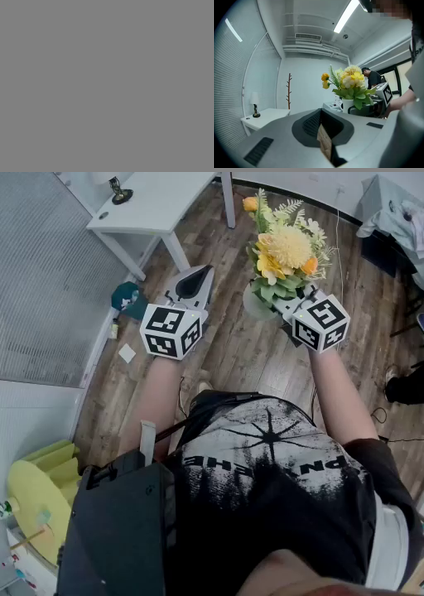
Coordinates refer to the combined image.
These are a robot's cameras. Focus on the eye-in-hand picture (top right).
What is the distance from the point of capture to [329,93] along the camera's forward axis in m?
2.121

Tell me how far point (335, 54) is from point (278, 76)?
2.519 meters

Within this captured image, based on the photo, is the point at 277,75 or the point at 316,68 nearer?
the point at 277,75

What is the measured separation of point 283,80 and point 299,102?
1.049 meters

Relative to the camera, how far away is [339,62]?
2.554 m

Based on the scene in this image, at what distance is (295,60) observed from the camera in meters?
2.022

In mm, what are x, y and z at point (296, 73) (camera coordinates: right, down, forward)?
(-898, -405, 1939)

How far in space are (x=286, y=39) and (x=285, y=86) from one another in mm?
1980

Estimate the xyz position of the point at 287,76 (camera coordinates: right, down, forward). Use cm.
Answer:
(-124.6, -27.6, 183.3)

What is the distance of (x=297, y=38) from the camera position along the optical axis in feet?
4.612

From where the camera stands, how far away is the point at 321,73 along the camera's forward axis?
2.182 meters

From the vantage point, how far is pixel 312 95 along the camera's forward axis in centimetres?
194.6

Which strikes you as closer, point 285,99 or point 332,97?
point 285,99

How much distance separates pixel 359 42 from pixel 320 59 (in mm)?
2088

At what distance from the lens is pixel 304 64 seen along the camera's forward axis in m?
2.087

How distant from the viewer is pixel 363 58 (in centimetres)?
158.7

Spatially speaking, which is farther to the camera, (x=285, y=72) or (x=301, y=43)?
(x=285, y=72)
